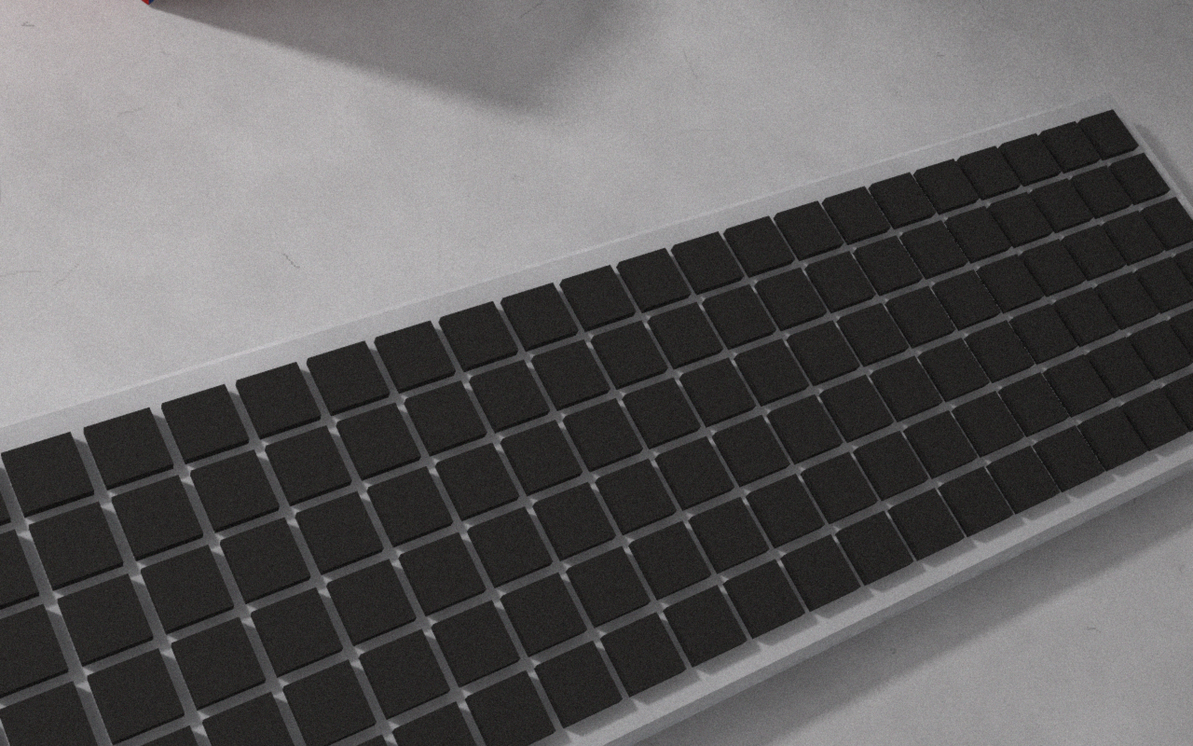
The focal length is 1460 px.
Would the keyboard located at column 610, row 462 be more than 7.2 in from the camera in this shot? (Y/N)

Y

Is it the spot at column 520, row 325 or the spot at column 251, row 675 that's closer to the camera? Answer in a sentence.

The spot at column 251, row 675 is closer.

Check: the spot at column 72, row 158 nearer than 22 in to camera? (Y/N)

Y

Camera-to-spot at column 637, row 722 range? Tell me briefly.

14.0 in.

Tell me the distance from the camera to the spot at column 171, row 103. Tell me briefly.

Looks like 16.4 in.

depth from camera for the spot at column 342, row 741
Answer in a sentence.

It's 13.1 in away.

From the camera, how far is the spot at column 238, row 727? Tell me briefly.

12.8 in, roughly.

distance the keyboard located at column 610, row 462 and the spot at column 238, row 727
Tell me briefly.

Looks like 4.6 in.

